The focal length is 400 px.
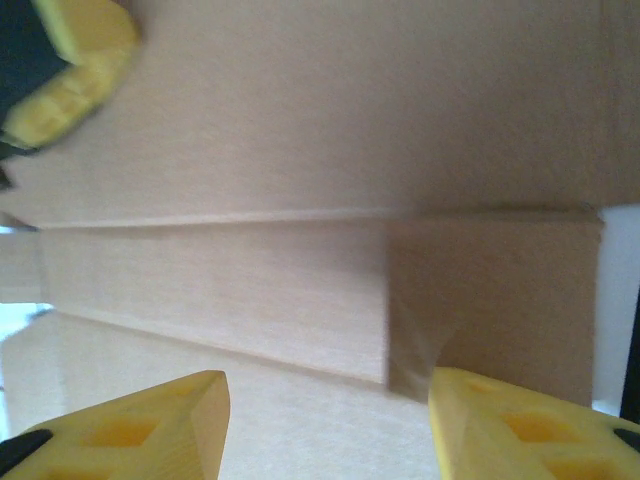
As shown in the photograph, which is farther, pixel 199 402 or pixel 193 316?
pixel 193 316

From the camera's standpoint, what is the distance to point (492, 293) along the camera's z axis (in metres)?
0.102

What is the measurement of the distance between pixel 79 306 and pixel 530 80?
24.0 cm

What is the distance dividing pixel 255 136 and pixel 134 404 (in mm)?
95

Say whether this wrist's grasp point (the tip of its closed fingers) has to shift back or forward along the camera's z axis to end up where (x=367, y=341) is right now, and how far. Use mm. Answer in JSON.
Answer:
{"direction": "forward", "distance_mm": 31}

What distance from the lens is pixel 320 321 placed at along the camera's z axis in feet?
0.437

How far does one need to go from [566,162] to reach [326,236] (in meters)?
0.068

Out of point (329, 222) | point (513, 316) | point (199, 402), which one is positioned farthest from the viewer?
point (329, 222)

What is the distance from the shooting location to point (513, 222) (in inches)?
3.84

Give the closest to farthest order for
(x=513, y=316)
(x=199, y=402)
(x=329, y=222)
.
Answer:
(x=199, y=402) → (x=513, y=316) → (x=329, y=222)

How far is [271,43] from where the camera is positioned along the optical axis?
0.425 ft

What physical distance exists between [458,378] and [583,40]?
0.078 m

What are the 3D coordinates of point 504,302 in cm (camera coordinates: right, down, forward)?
(4.7, 1.5, 10.1)

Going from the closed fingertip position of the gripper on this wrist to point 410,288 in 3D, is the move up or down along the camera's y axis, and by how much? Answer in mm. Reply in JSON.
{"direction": "up", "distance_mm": 22}

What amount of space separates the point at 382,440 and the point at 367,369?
0.93 inches

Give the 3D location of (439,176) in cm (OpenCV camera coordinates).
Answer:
(3.2, -1.8, 10.6)

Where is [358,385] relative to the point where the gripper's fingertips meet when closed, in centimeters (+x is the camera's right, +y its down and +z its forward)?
(1.1, 1.2, 3.5)

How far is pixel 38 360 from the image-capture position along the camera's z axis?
0.868 feet

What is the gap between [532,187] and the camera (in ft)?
0.309

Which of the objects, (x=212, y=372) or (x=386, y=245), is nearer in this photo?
(x=212, y=372)

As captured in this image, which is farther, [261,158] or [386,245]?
[261,158]

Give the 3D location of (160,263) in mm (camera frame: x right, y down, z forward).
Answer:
(-72, 9, 177)

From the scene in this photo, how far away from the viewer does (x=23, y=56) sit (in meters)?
0.129

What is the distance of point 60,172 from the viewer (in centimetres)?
21.7

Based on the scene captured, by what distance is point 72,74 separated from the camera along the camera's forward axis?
0.464 feet

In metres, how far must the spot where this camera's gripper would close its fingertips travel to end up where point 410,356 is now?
0.035
